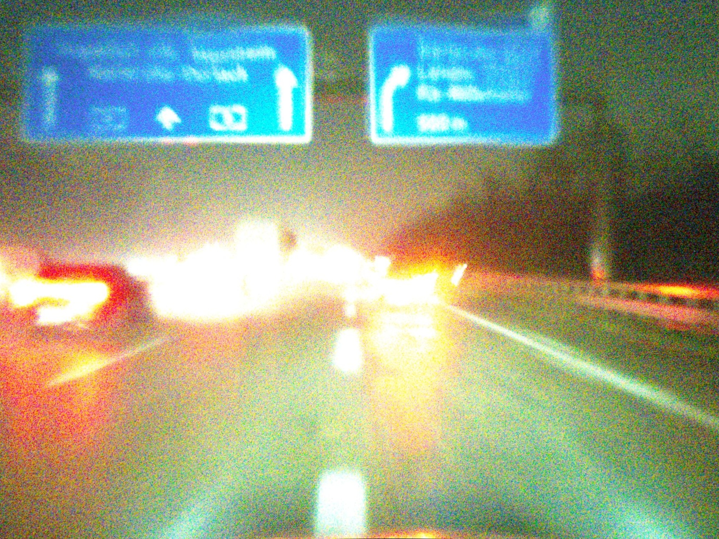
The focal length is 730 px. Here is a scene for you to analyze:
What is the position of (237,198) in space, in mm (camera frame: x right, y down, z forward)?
(-3975, -2188, 23754)

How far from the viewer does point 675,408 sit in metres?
8.23

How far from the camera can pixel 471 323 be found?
2392cm

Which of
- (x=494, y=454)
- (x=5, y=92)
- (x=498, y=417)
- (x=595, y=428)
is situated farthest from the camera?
(x=5, y=92)

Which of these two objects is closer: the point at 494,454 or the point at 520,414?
the point at 494,454

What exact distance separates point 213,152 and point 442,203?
24.9ft

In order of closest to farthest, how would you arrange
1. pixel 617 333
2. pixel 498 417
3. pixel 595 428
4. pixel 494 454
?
pixel 494 454, pixel 595 428, pixel 498 417, pixel 617 333

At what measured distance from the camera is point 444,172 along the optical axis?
23802 millimetres

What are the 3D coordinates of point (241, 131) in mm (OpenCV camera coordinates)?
(-3777, -4243, 23524)

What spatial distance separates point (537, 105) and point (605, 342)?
10.6m

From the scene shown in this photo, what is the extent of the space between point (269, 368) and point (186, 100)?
1470 centimetres

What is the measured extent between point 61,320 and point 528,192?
15.7 metres

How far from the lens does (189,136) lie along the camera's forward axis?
23.5 metres

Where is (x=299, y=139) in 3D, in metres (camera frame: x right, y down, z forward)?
(-1.91, -4.00, 23.55)

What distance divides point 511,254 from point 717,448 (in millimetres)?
17876

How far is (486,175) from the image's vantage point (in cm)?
2378

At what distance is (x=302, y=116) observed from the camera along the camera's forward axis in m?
23.5

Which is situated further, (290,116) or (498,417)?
(290,116)

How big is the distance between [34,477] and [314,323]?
18601mm

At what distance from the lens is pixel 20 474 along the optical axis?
542 cm

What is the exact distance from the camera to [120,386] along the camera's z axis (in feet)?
30.8

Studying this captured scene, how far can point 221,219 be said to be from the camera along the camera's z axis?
78.2 feet

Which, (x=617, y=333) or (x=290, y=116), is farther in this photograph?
(x=290, y=116)
